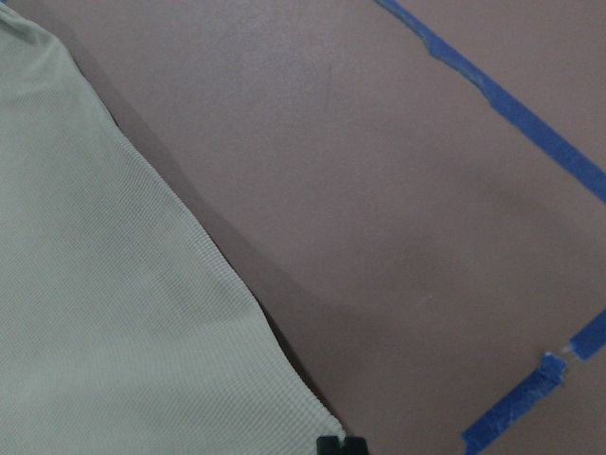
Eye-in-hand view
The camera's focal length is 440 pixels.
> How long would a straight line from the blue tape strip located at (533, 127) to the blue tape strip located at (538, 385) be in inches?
That's roughly 4.5 inches.
